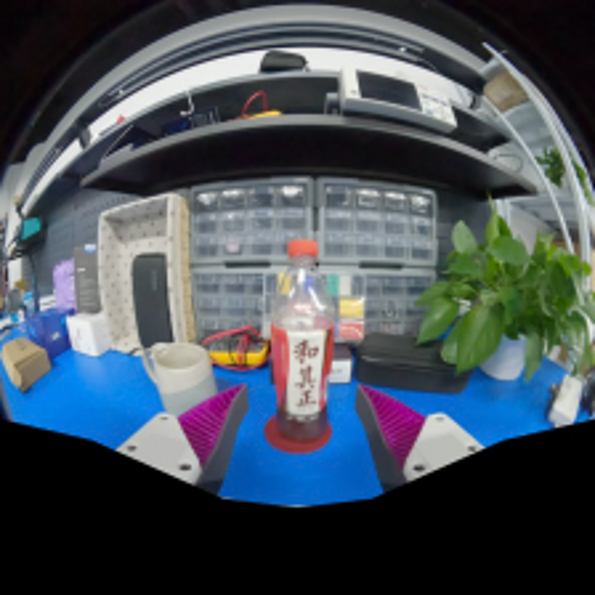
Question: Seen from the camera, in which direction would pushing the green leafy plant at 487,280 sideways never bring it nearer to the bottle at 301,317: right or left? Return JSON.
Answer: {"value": "right"}

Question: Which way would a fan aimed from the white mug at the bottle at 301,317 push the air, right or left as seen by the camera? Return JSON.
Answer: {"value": "right"}

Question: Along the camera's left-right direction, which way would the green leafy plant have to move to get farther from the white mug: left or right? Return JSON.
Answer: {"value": "right"}

